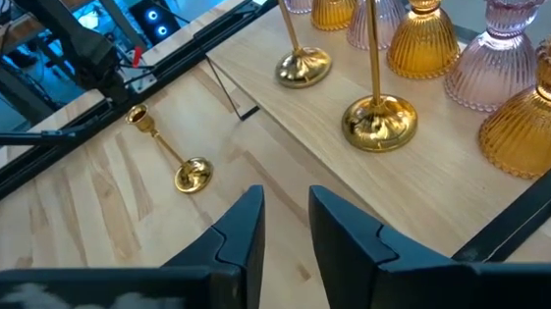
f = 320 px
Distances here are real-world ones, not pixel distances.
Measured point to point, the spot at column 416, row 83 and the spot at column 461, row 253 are 18 centimeters apart.
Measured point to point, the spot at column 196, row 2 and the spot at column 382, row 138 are 306 centimeters apart.
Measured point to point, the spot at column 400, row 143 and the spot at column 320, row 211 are 21 centimeters apart.
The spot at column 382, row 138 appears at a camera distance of 28 centimeters.
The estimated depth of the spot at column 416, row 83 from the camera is 32 centimeters.
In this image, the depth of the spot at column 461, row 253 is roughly 19 centimeters.
